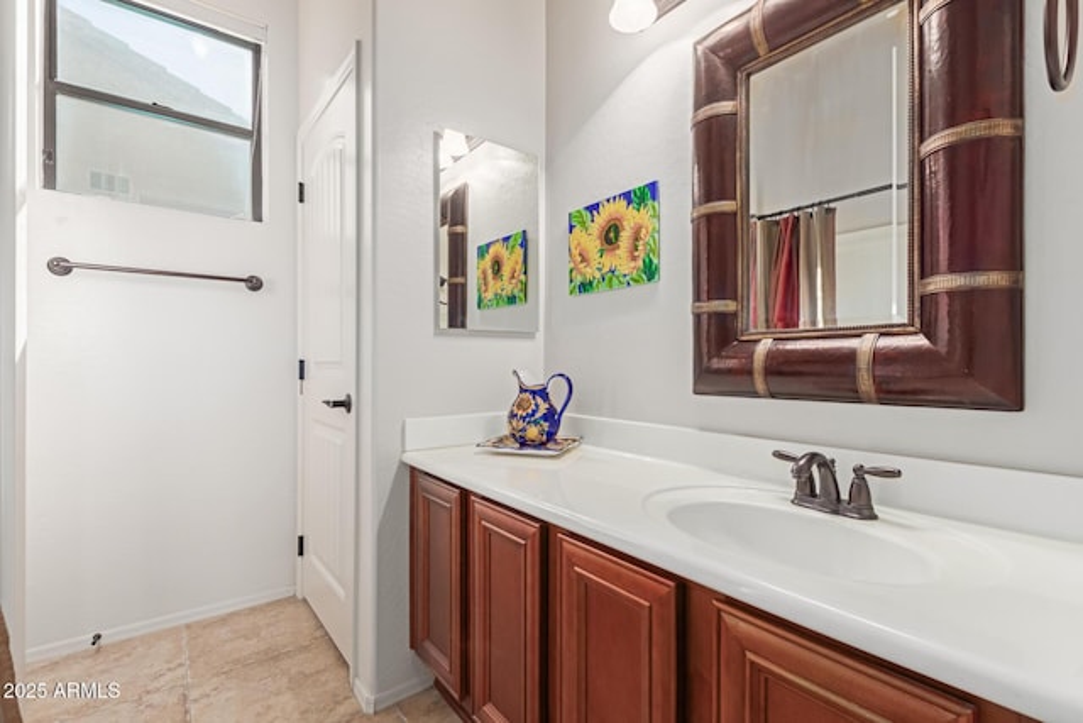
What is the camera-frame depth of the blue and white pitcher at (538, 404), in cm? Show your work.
Edges: (520, 371), (520, 446)
True size parallel to the image plane ≈ 24.3 cm
Apparent size = 446 - 371 = 75 px
Focal length ≈ 500 px
Distance = focal length × true size / apparent size = 500 × 24.3 / 75 = 162.0 cm
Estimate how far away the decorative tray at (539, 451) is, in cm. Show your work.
Edges: (476, 445), (576, 447)
True size parallel to the image plane ≈ 32.3 cm
Apparent size = √((576 - 476)² + (447 - 445)²) = 100 px
Distance = focal length × true size / apparent size = 500 × 32.3 / 100 = 161.5 cm
